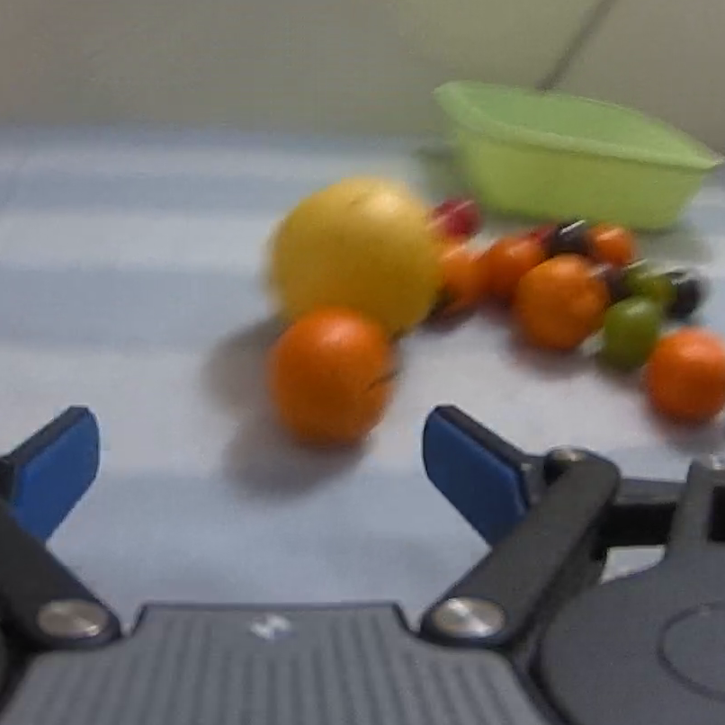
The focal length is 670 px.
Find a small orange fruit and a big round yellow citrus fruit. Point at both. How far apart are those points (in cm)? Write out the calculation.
Small orange fruit: pixel (332, 369), depth: about 20.6 cm
Big round yellow citrus fruit: pixel (362, 247), depth: about 23.3 cm
Difference in the image plane: about 4.0 cm
Depth difference = 23.3 - 20.6 = 2.7 cm
Straight-line distance = sqrt(difference in the image plane^2 + depth difference^2) = sqrt(4.0^2 + 2.7^2) = 4.8 cm
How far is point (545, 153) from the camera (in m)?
0.368
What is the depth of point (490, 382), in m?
0.254
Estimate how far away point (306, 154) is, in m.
0.492
